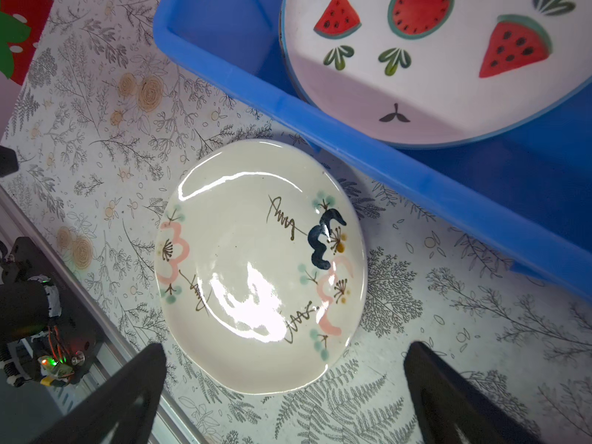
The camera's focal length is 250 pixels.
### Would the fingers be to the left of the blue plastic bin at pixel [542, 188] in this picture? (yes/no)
Yes

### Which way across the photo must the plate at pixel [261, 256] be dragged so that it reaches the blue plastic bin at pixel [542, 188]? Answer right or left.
right

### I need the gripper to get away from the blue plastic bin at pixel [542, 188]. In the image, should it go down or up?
down

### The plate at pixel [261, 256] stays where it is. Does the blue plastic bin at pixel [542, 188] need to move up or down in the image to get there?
down

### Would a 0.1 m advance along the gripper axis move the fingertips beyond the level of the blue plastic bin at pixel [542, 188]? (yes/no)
Yes

